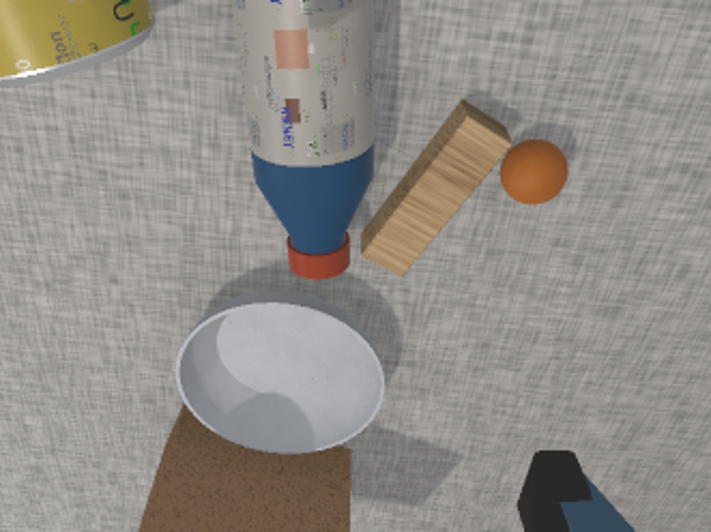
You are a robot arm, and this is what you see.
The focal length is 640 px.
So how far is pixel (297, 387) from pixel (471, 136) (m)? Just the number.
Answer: 0.194
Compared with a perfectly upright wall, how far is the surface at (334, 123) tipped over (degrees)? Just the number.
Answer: 65
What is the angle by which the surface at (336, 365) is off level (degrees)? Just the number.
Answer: 2
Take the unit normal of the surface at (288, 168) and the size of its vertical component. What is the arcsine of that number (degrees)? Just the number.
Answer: 73
